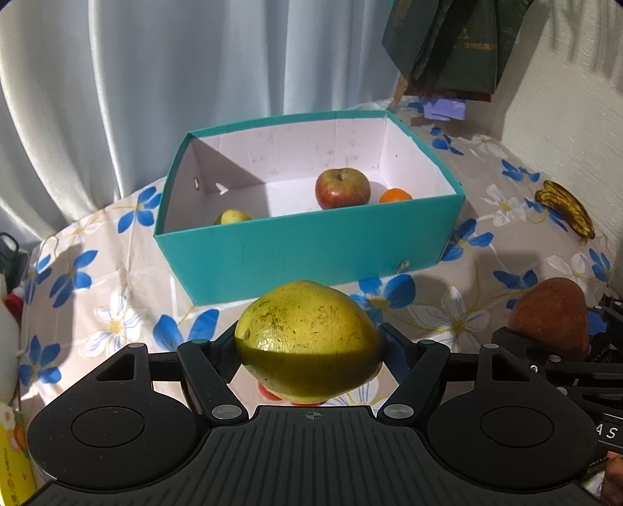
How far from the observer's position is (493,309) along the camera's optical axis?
28.6 cm

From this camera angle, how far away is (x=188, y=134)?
0.342 metres

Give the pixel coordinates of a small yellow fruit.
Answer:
[233,216]

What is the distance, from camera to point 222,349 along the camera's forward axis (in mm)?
105

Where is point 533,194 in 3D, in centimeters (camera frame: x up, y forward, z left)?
(12.1, 43.1, -42.6)

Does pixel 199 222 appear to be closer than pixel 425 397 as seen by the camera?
No

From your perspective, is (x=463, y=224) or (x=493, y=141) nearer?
(x=463, y=224)

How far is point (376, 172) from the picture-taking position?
0.453 metres

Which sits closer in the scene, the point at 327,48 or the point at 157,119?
the point at 157,119

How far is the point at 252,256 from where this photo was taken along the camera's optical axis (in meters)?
0.255

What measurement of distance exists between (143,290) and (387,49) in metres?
0.583

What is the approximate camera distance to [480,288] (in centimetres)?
30.5

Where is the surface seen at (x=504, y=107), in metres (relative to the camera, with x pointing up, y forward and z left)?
(0.344, 0.493, -0.443)

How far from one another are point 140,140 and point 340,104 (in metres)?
0.427

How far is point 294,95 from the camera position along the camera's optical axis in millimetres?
523

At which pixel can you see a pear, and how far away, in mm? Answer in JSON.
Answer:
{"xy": [310, 339], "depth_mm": 105}

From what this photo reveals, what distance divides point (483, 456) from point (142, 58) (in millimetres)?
512

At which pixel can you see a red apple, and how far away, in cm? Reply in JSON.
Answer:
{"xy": [342, 188], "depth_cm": 34.5}

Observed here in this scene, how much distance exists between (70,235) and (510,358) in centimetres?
58.1

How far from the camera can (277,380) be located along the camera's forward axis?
0.350 feet
